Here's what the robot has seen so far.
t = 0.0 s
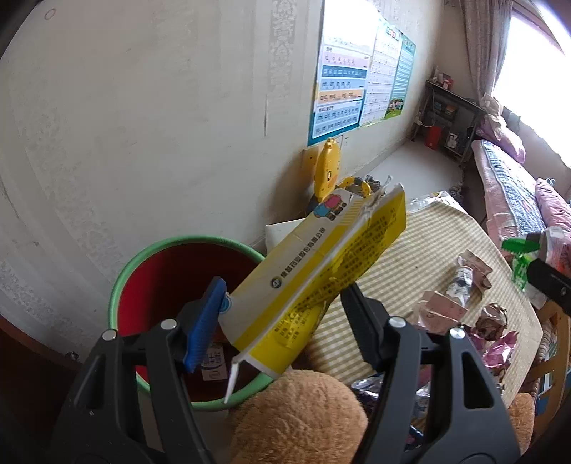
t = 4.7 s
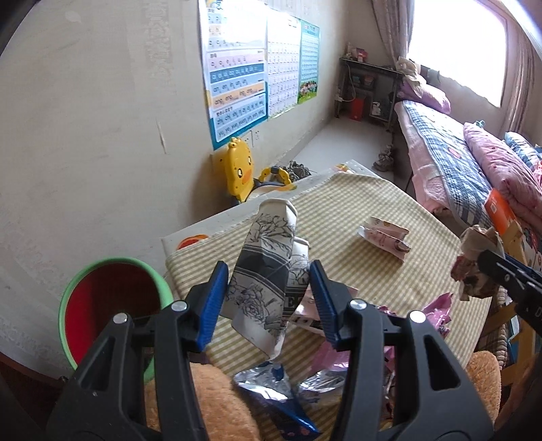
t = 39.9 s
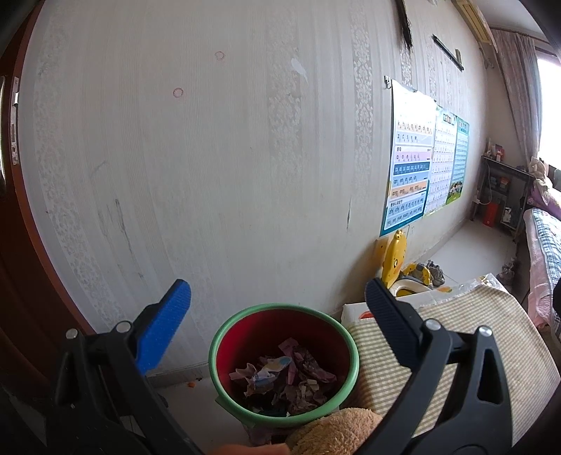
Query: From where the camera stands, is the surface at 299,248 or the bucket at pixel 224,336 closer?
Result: bucket at pixel 224,336
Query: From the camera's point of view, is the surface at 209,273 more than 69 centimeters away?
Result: nope
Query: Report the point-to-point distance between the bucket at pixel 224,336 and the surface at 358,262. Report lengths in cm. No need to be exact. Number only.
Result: 60
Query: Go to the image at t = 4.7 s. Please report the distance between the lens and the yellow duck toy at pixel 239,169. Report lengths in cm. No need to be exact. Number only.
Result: 76
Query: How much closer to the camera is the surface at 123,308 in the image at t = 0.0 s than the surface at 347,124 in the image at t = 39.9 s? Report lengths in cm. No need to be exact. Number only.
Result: 29
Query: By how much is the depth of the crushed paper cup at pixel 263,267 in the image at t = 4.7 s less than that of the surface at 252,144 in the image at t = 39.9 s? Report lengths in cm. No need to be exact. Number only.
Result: 32
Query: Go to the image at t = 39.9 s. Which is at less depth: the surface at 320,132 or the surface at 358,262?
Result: surface at 320,132
